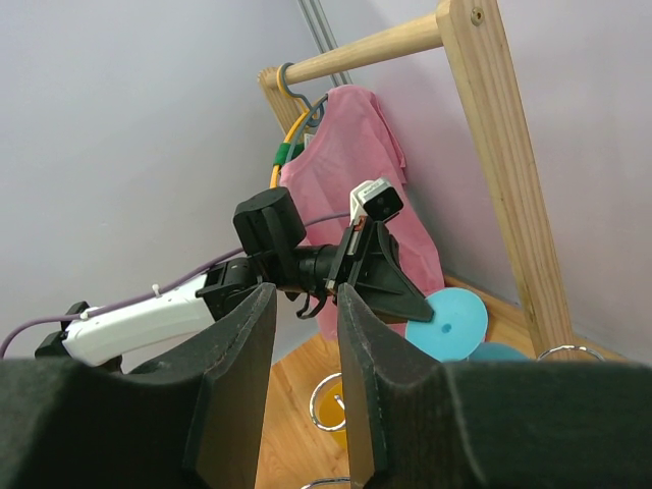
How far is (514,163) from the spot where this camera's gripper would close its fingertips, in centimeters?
28.1

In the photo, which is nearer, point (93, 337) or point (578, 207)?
point (93, 337)

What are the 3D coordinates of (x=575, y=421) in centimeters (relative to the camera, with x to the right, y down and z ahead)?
(2.0, 1.4, 3.1)

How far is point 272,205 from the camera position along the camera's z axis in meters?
0.423

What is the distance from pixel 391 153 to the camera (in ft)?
2.779

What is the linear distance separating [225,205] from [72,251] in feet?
1.032

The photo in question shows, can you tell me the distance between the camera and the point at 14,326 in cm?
77.8

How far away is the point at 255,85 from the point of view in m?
0.832

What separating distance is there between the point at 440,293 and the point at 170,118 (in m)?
0.658

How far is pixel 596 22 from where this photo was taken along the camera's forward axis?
1.330ft

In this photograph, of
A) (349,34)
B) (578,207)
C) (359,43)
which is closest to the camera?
(359,43)

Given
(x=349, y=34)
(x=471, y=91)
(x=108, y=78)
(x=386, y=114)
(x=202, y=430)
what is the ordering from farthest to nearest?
(x=386, y=114)
(x=349, y=34)
(x=108, y=78)
(x=471, y=91)
(x=202, y=430)

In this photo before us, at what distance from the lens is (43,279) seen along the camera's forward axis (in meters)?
0.774

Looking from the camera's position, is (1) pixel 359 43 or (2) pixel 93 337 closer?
(1) pixel 359 43

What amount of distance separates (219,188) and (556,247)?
654 millimetres

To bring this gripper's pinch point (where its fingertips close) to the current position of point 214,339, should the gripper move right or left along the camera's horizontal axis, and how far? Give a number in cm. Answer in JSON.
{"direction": "left", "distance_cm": 1.9}

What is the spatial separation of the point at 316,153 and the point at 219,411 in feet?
2.069

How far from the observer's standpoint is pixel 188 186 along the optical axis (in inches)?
32.94

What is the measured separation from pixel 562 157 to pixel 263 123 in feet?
1.908

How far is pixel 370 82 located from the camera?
2.685ft

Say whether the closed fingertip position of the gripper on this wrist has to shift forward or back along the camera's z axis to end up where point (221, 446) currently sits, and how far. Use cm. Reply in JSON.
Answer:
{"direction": "back", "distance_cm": 7.6}

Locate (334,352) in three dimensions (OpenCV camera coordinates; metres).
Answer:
(0.026, 0.253, 0.902)

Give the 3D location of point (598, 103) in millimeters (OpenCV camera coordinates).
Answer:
(312, -157, 444)

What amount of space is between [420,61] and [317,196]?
28.3 cm

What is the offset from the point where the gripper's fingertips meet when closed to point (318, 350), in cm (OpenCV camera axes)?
(-0.5, 23.7, 78.3)

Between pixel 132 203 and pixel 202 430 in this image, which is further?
pixel 132 203

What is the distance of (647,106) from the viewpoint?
0.403m
